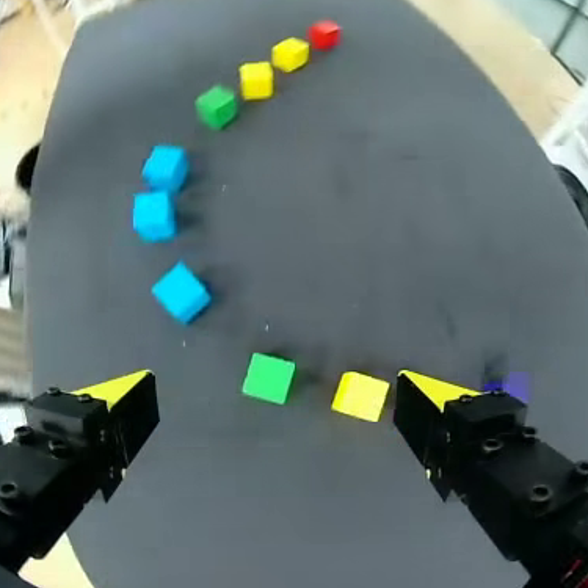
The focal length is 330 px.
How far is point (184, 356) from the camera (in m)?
0.25
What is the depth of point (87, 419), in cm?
6.2
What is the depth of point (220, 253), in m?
0.28
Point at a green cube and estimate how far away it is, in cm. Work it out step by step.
Position in the image: (268, 380)
Edges: (246, 372), (290, 383)
Apparent size = sqrt((290 - 246)^2 + (383 - 372)^2) = 45 px
True size ≈ 3.1 cm
Distance = focal length * true size / apparent size = 330 * 3.1 / 45 = 22.7 cm
